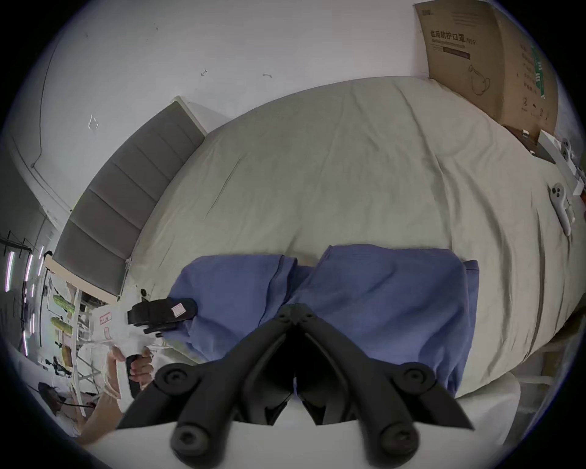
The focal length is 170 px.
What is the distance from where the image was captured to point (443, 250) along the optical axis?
15.9cm

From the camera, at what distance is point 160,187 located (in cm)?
69.6

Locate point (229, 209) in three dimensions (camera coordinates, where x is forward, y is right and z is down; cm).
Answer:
(35.7, -13.7, -5.4)

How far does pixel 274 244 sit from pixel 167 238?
1.230 ft

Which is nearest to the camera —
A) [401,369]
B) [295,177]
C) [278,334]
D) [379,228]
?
[401,369]

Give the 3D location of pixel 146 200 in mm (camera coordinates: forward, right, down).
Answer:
(628, -700, -163)

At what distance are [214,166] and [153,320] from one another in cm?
51.0

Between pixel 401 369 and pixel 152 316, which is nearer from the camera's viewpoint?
pixel 401 369

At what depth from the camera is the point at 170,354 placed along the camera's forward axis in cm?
22.4

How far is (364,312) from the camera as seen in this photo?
16.1 cm

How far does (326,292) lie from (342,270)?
0.032 meters

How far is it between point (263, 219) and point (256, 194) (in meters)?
0.074

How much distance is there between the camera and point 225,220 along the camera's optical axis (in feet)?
1.124

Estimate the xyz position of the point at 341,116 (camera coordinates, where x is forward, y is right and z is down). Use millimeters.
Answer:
(412, 139, -342)

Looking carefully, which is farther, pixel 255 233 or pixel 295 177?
pixel 295 177

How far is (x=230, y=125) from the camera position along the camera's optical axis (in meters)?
0.825

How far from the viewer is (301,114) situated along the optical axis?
0.515m

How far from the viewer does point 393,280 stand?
16.5 cm

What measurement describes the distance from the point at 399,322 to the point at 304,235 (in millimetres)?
171

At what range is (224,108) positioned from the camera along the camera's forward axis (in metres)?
0.860

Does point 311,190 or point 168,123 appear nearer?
point 311,190

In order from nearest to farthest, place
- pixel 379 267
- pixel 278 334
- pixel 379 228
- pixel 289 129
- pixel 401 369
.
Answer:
pixel 401 369
pixel 278 334
pixel 379 267
pixel 379 228
pixel 289 129

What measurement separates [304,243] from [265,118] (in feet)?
2.173
